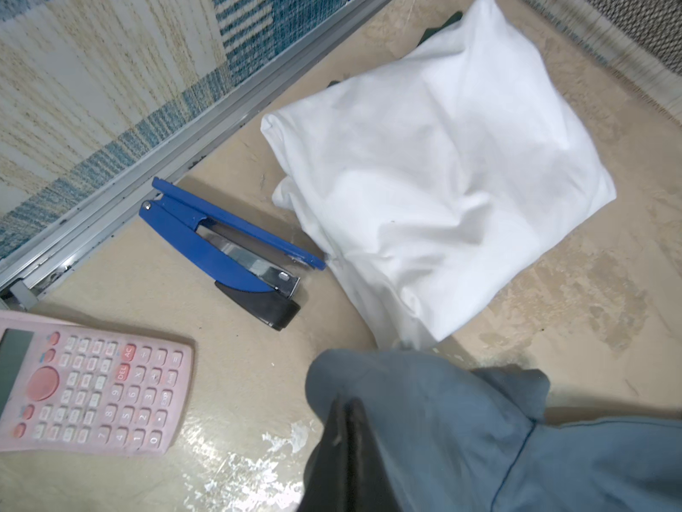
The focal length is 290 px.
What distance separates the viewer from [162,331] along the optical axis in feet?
0.777

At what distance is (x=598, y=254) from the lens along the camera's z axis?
0.301m

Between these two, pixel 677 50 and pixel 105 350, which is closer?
pixel 105 350

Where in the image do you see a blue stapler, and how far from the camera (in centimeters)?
(227, 248), 23.4 centimeters

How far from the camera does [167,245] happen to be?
0.251 meters

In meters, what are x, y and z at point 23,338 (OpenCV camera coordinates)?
(-0.227, 0.056, 0.210)

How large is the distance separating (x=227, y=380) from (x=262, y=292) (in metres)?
0.074

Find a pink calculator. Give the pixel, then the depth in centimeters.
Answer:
[64,385], 20.9 centimeters

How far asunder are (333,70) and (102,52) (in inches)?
7.97

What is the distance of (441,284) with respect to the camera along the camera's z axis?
0.713 ft

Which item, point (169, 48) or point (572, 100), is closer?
point (169, 48)

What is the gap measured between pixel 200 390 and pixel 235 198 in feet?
0.506

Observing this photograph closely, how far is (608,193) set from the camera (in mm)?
264

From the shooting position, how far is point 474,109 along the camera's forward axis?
0.255m

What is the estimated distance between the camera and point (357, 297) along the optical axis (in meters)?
0.249

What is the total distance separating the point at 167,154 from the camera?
31.8 cm

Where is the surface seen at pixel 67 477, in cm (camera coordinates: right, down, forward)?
(-19.3, 14.6, 21.0)

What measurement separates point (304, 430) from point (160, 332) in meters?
0.137

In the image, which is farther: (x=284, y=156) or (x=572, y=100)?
(x=572, y=100)
